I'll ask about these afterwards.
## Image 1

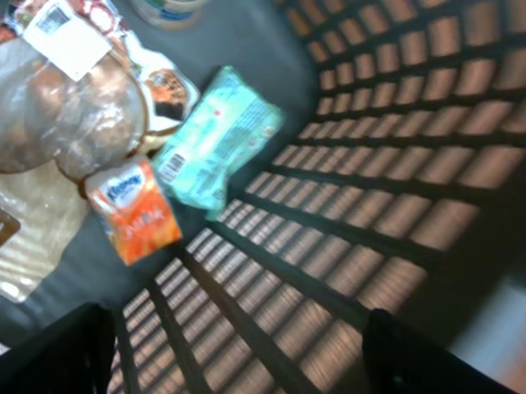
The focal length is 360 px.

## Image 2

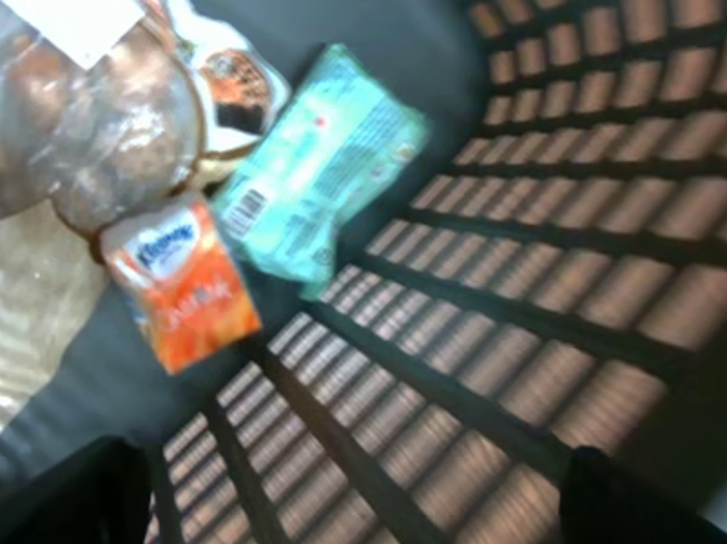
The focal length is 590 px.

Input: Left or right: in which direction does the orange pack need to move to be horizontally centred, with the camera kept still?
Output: right
